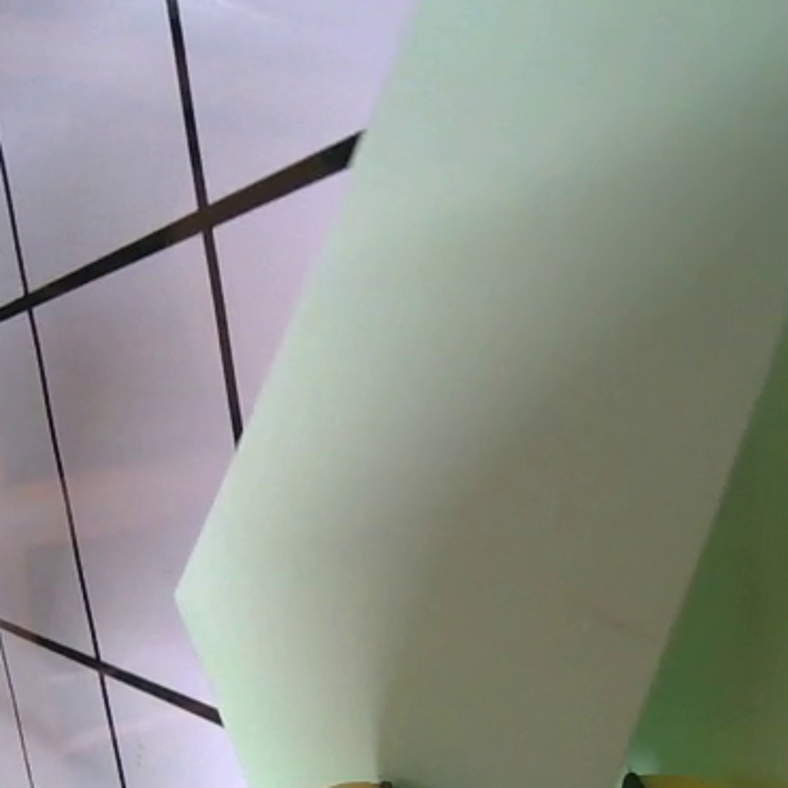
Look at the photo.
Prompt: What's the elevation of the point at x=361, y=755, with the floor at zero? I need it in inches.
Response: around 0.7 inches

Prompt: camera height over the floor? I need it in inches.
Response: around 3.0 inches

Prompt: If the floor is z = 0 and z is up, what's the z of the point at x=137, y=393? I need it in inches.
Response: around 0.0 inches

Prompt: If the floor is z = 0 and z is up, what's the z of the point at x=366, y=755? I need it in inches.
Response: around 0.7 inches

